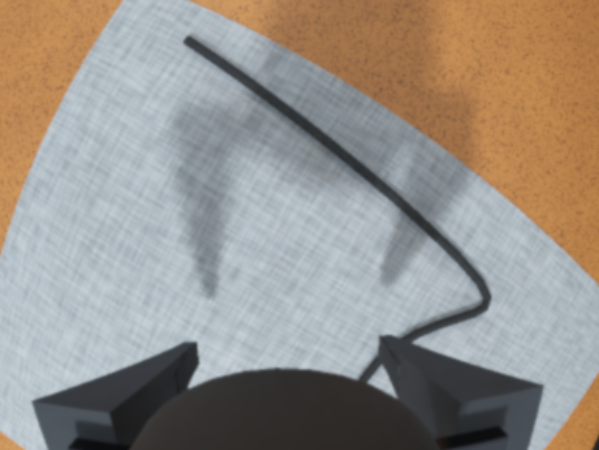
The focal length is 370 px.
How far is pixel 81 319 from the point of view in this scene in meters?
0.17

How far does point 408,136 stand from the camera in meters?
0.17

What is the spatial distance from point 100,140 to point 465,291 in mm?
205

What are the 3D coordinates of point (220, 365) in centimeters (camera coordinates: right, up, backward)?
(-4.1, -7.2, -18.0)

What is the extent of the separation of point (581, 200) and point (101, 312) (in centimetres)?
28.6

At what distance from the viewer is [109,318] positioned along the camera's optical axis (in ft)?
0.57

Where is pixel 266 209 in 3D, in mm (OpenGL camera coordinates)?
(-15, 7, -173)

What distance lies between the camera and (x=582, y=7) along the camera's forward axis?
0.562 ft

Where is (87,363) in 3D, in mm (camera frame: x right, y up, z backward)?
(-120, -77, -176)

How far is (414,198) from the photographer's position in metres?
0.18

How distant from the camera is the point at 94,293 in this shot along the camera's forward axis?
17.2 centimetres

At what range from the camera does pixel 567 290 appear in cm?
18.8

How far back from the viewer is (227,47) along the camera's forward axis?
0.16 m

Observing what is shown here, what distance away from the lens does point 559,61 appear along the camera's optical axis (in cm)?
17.5
